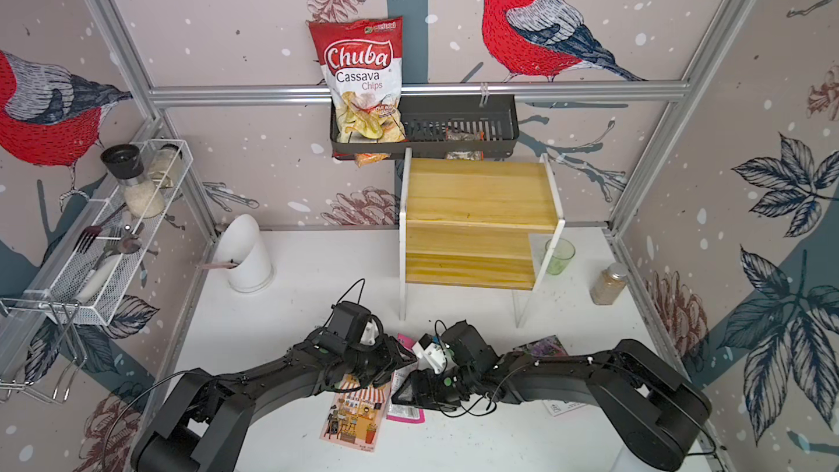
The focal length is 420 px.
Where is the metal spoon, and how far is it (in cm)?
(129, 244), 71.9 cm
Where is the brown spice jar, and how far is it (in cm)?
(609, 284), 99.9 cm
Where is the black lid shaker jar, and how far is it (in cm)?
(141, 193), 79.3 cm
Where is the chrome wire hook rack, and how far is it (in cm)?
(9, 347), 58.2 cm
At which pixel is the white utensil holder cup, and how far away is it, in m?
(239, 240), 1.060 m
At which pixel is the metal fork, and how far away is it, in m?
(88, 236), 0.717 m
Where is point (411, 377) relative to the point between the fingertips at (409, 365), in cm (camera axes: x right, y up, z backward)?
0.2, -0.5, 7.0
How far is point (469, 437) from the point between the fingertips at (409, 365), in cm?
18.7
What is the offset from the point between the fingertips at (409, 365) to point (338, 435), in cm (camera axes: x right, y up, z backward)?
-14.4, -13.7, 1.8
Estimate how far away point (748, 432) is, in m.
0.829
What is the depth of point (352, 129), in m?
0.883
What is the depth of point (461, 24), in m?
0.885
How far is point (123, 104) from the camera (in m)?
0.898
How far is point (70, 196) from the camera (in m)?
0.760
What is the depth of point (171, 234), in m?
1.104
